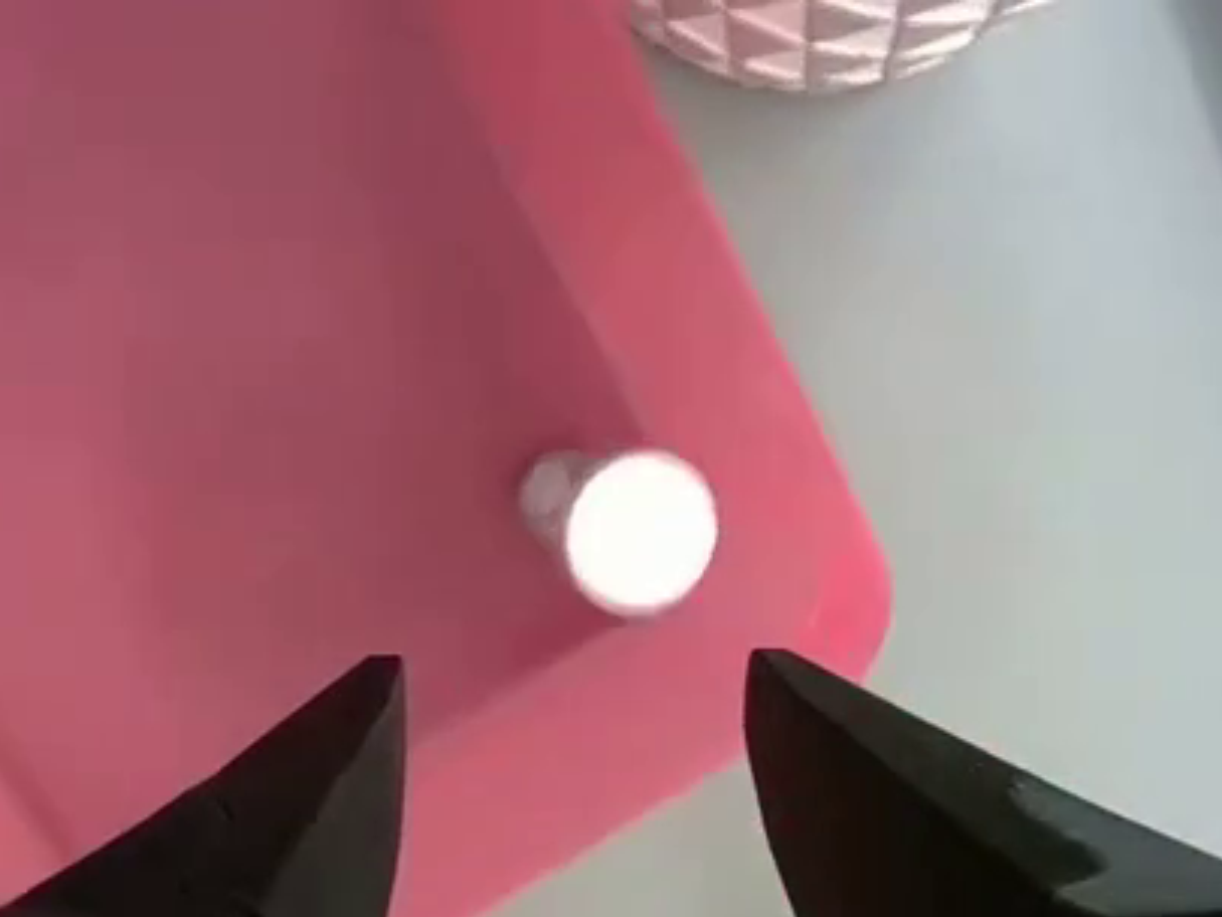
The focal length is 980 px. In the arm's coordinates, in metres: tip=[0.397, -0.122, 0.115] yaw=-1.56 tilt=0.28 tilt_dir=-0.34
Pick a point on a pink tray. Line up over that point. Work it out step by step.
Pink tray: pixel (571, 692)
Where the gripper would land: (497, 563)
Error right in the image ≈ 0.018 m
Error up in the image ≈ -0.030 m
Image right, in the arm's axes = (cos(yaw), sin(yaw)) = (cos(-1.56), sin(-1.56)) = (0.011, -1.000)
Image up, in the arm's axes = (-sin(yaw), cos(yaw)) = (1.000, 0.011)
Move = error right × image right + error up × image up = 0.018 × (0.011, -1.000) + (-0.030) × (1.000, 0.011) = (-0.030, -0.018) m
New position = tip + move = (0.397, -0.122) + (-0.030, -0.018) = (0.367, -0.140) m
Length of the move = √((-0.030)² + (-0.018)²) = 0.035 m
Lined up before moving (within 0.02 m)? 0.035 ≥ 0.02, so no
